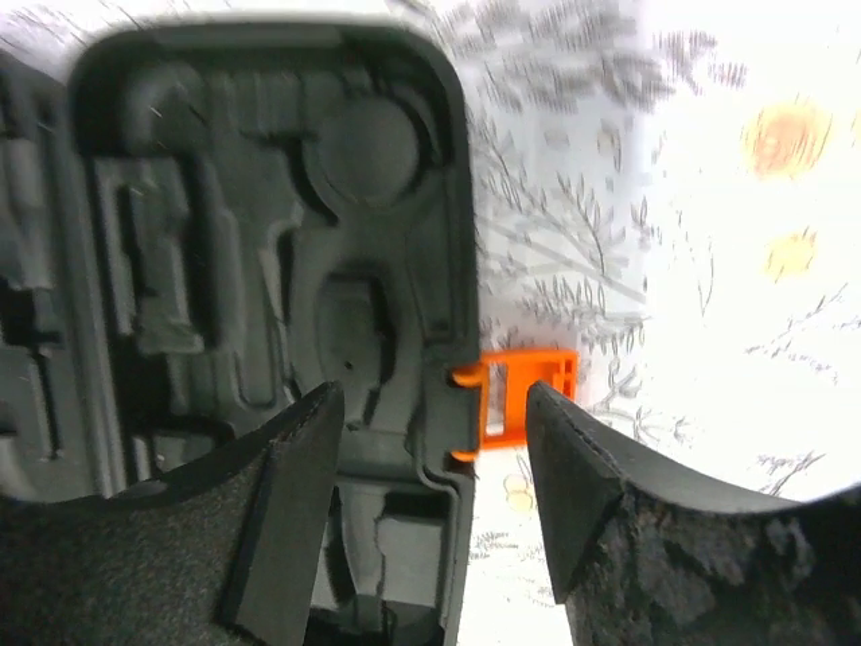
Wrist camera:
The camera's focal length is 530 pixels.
[INFO] the case at x=237, y=229 fingertip range: 4.1 inches
